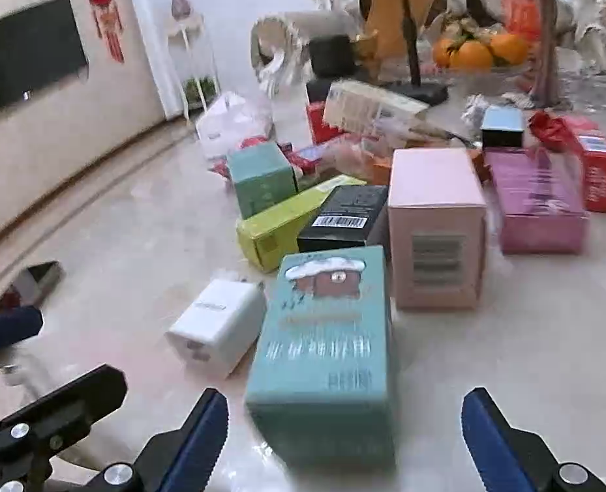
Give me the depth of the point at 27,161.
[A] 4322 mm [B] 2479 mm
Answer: [B] 2479 mm
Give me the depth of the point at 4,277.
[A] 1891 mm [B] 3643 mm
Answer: [A] 1891 mm
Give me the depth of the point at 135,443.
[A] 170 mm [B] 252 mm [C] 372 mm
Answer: [A] 170 mm
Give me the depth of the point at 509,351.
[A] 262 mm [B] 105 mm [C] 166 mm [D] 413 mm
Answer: [C] 166 mm
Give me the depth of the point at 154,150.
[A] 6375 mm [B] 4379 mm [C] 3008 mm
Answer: [C] 3008 mm
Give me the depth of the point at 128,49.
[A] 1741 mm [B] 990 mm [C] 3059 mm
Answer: [C] 3059 mm
